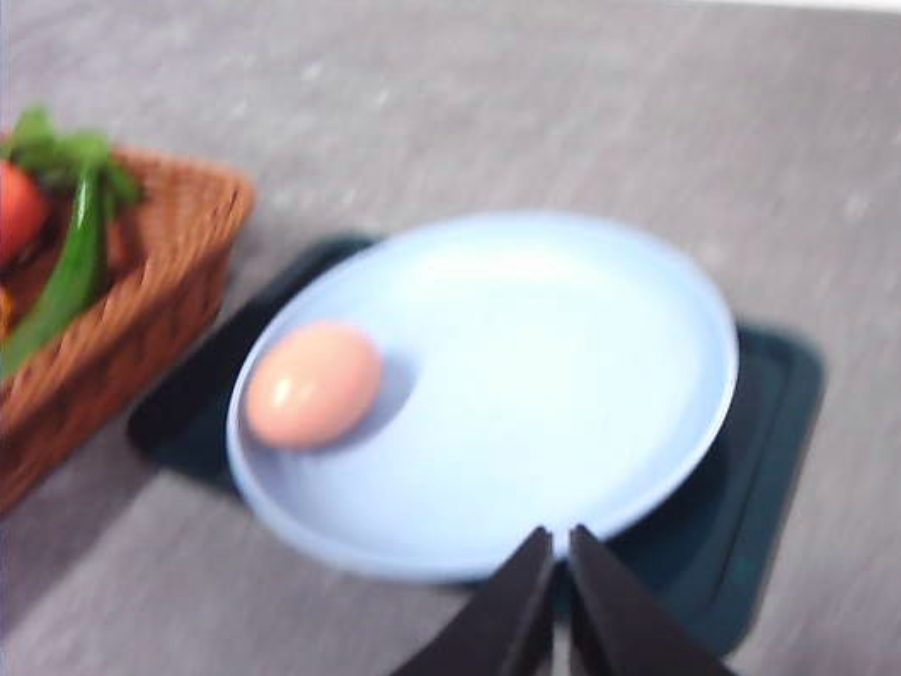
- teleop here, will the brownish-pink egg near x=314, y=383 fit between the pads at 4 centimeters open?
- no
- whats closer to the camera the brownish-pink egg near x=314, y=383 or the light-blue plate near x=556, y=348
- the brownish-pink egg
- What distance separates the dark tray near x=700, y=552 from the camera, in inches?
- 10.5 inches
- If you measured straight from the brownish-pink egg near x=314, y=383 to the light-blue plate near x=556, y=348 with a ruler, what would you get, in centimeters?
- 10.4 centimeters
